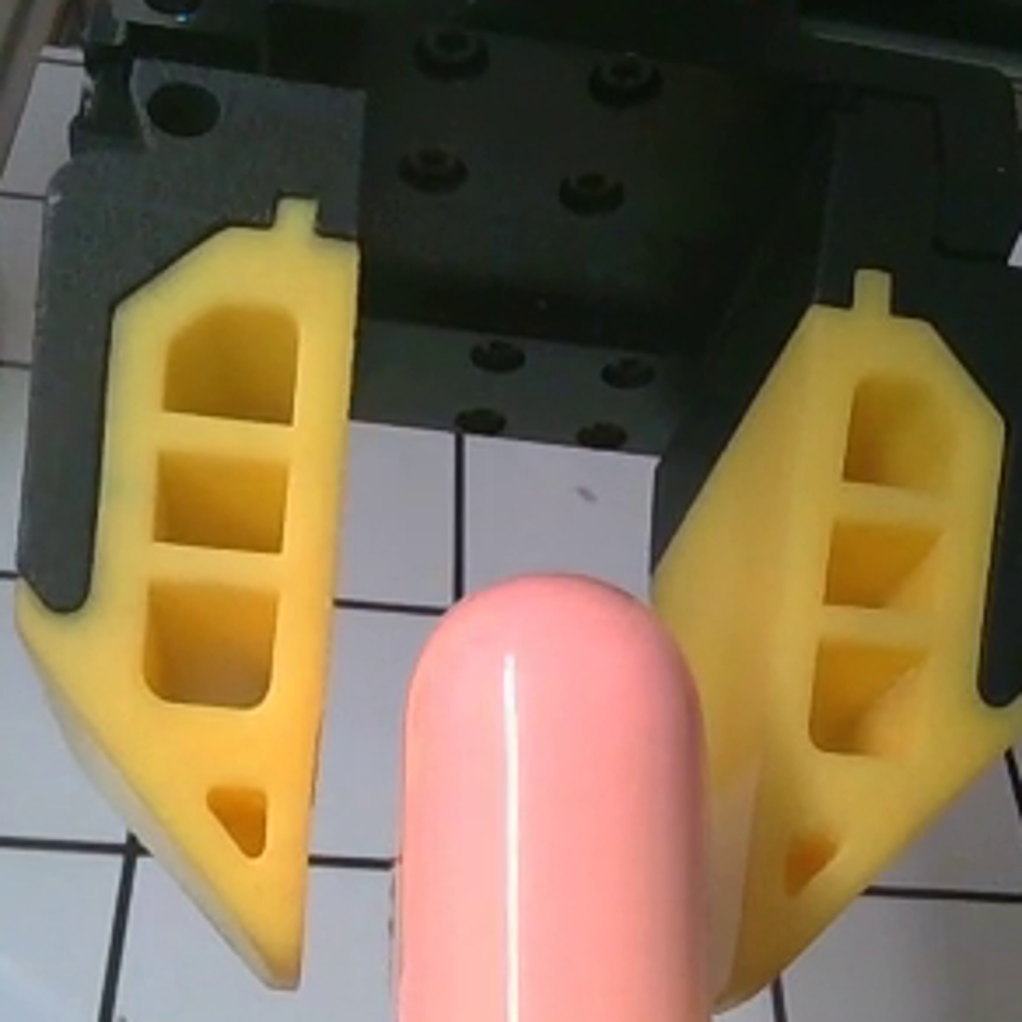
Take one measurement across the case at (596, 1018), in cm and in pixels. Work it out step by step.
Actual size ~ 2.0 cm
Endpoints: (397, 1018), (708, 1018)
Size in the image = 708 - 397 = 311 px
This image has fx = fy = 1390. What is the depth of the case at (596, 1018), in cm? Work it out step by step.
Depth = focal length * actual size / size in the image = 1390 * 2.0 / 311 = 8.9 cm
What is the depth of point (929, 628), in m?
0.12
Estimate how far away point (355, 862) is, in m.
0.43
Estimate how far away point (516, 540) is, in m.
0.52
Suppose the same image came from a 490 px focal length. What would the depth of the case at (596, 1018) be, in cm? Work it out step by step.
Depth = focal length * actual size / size in the image = 490 * 2.0 / 311 = 3.2 cm
